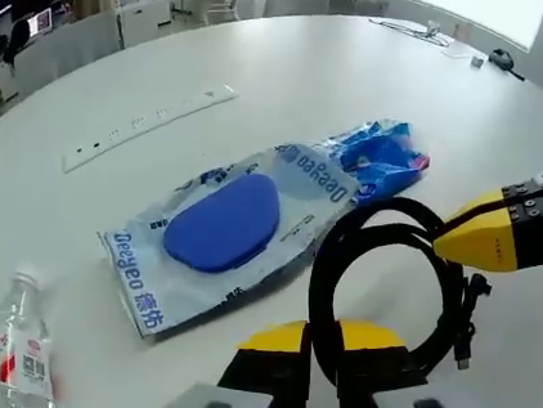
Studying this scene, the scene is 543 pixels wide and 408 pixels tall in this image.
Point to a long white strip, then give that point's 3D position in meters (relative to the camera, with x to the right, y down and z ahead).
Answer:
(148, 121), at (-0.192, -0.122, 0.371)

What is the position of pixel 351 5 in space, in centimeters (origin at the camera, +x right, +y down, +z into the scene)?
(56.4, -160.7, 168.6)

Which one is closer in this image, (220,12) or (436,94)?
(436,94)

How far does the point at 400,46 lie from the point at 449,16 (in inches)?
57.25

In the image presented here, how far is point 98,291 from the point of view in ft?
0.652

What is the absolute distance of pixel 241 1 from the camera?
2.450m

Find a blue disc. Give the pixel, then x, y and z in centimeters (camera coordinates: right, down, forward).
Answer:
(219, 224), at (-4.4, 1.7, 22.5)

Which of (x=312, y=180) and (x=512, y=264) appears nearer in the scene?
(x=512, y=264)

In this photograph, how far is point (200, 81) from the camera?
0.458 m

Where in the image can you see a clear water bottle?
(22, 366)

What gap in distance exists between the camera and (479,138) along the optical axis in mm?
363

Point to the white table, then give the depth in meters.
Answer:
(290,50), 0.589 meters

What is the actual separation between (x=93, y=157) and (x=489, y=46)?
232.0 cm

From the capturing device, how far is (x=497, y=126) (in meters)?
0.403

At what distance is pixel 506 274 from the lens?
193 millimetres

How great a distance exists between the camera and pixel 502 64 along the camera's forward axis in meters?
0.842

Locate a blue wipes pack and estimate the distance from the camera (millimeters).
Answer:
(382, 147), 297 millimeters

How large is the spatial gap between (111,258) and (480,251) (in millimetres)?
251

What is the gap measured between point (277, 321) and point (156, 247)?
4.64 inches

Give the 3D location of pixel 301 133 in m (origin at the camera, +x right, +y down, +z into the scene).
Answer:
(0.038, -0.092, 0.344)

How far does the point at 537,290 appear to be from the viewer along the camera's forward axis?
0.570ft

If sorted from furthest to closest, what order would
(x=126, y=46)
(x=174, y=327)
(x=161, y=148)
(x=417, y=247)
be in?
(x=126, y=46)
(x=161, y=148)
(x=174, y=327)
(x=417, y=247)

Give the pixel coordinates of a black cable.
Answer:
[328, 282]
